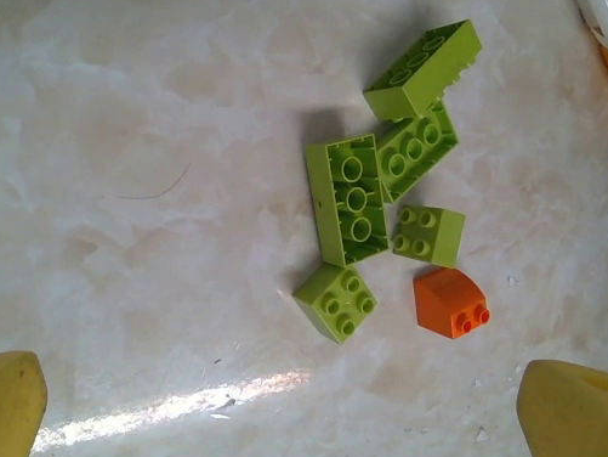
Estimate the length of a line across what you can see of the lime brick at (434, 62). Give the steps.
Physical size ≈ 7.1 cm
Opposite edges: (379, 118), (472, 25)
Size in the image = √((472 - 379)² + (118 - 25)²) = 132 px
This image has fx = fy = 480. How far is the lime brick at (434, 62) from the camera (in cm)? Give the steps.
Distance = focal length · physical size / size in the image = 480 · 7.1 / 132 = 25.8 cm
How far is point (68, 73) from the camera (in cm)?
19.4
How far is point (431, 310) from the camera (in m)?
0.293
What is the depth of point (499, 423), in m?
0.361
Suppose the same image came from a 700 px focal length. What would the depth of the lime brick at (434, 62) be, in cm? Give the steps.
Distance = focal length · physical size / size in the image = 700 · 7.1 / 132 = 37.7 cm
